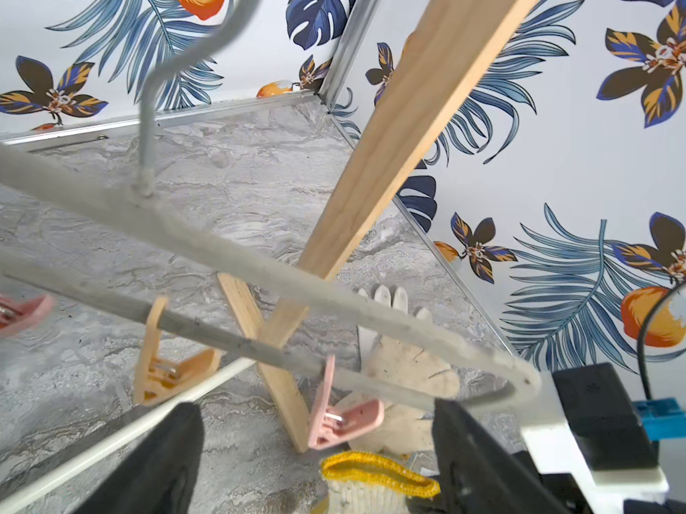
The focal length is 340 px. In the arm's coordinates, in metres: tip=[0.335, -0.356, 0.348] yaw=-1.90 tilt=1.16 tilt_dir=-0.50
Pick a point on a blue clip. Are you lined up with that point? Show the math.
Blue clip: at (667, 424)
Spot straight below the gripper: (197, 483)
Error right in the picture ≈ 0.191 m
Error up in the picture ≈ 0.012 m
Picture right, in the arm's axes = (cos(yaw), sin(yaw)) = (cos(-1.90), sin(-1.90)) = (-0.323, -0.946)
Picture up, in the arm's axes = (-sin(yaw), cos(yaw)) = (0.946, -0.323)
Move = error right × picture right + error up × picture up = 0.191 × (-0.323, -0.946) + 0.012 × (0.946, -0.323) = (-0.050, -0.185) m
Goal = tip + move = (0.335, -0.356) + (-0.050, -0.185) = (0.285, -0.541) m
Length of the move = √((-0.050)² + (-0.185)²) = 0.192 m
Lined up (within 0.02 m)? 0.192 ≥ 0.02, so no
